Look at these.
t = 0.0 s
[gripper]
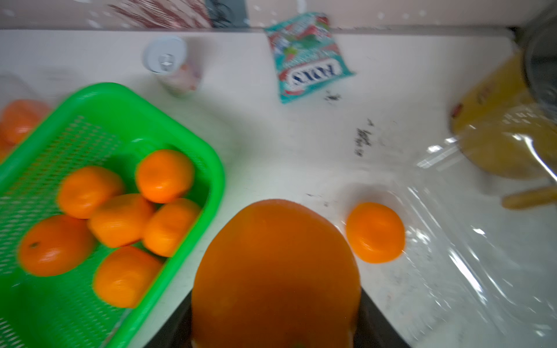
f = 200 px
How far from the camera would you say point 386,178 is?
31.7 centimeters.
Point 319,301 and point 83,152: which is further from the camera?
That would be point 83,152.
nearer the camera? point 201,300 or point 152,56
Point 201,300 sits closer.
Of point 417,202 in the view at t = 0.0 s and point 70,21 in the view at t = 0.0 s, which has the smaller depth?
Point 417,202 in the view at t = 0.0 s, I think.
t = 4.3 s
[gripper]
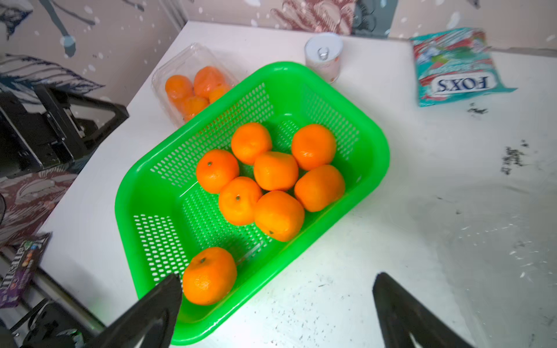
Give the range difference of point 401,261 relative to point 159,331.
Point 401,261 is farther by 20.7 centimeters.
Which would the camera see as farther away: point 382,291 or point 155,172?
Point 155,172 lies farther out.
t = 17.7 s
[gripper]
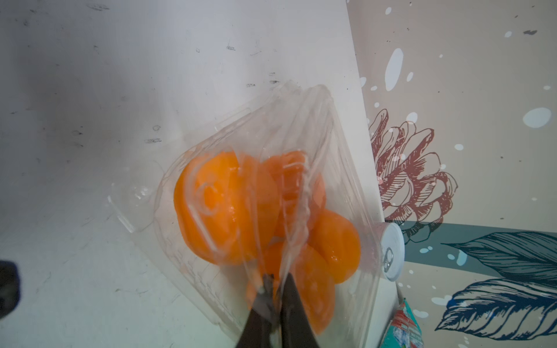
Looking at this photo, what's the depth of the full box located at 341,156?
I'd estimate 31.6 centimeters.
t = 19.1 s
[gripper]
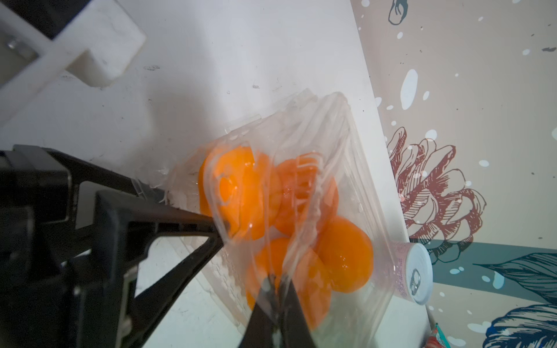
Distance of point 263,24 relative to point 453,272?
Roughly 52.6 centimeters.
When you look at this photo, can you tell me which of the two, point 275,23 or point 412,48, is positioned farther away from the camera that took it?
The more distant is point 412,48.
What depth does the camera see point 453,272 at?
It's about 37.6 centimeters away.
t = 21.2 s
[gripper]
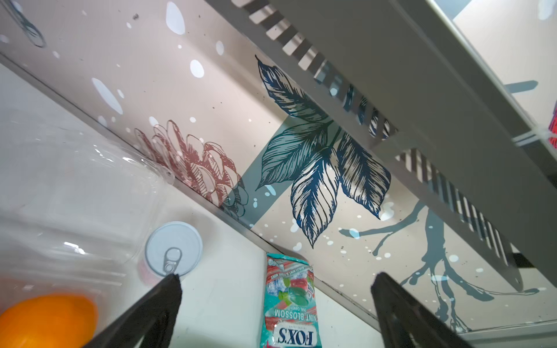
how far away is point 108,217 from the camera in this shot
Close to 30.0 centimeters.
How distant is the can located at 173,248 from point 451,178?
Best guess: 31.4 centimeters.
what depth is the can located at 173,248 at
The camera is 27.4 centimeters from the can located at 173,248.
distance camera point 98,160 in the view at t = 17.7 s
It's about 14.1 centimeters away.
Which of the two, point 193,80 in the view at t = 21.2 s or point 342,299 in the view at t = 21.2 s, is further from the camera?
It would be point 342,299 in the view at t = 21.2 s.
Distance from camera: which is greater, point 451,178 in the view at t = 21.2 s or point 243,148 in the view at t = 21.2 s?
Point 243,148 in the view at t = 21.2 s is further.
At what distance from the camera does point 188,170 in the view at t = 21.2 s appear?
That's 41.2 centimeters.
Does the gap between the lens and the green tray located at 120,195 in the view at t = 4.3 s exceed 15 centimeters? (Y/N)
Y
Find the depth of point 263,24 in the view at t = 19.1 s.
That's 26.1 centimeters.
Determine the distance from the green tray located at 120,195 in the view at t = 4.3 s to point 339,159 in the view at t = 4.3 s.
36.8 centimeters or so.
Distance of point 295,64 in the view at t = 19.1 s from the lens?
Approximately 28.2 centimeters.
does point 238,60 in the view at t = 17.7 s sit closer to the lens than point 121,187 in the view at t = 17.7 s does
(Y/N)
N
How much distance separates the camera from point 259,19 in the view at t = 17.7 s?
About 23.9 centimeters from the camera.
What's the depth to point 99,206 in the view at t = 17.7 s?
The depth is 14.0 centimeters.
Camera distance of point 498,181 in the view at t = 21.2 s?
Roughly 11.9 centimeters from the viewpoint.
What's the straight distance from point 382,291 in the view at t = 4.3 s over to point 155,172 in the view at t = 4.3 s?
Close to 37.5 centimeters.
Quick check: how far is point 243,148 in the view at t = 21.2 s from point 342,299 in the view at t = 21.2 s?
Straight line: 43.7 centimeters.
